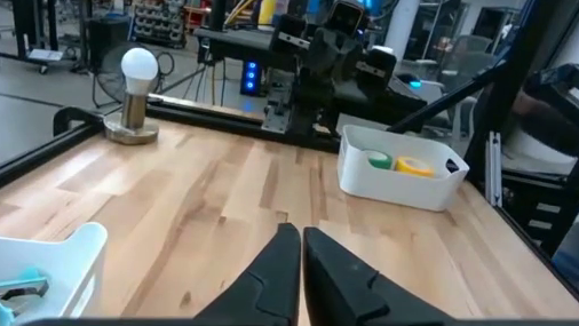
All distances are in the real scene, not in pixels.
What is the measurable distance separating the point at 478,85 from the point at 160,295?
2.519 feet

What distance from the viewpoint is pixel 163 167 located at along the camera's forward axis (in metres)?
0.580

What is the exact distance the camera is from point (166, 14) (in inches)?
142.00

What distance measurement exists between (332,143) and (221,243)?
42.4 cm

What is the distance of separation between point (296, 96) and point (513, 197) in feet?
1.787

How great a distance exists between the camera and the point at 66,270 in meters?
0.304

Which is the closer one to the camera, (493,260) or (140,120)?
(493,260)

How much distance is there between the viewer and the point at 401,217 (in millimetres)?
599

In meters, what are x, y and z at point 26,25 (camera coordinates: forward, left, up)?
(3.215, 2.365, 1.237)

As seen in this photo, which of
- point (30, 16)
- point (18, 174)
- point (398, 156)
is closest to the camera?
point (18, 174)

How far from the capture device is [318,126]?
0.886m

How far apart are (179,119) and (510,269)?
25.69 inches

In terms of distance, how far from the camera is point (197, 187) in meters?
0.546

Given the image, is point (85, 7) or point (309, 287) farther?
point (85, 7)

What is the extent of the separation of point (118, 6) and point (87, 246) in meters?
3.892

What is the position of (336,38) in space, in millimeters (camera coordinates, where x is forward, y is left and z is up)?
(576, -71, 189)

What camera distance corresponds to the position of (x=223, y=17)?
1.173 meters

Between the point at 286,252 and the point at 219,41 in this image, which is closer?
the point at 286,252

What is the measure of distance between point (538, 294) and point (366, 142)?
377 millimetres

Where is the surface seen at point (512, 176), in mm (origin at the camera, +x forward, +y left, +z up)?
(849, -494, -32)

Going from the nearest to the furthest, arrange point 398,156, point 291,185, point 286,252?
point 286,252 < point 291,185 < point 398,156

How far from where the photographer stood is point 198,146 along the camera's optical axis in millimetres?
678

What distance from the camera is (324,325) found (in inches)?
3.17
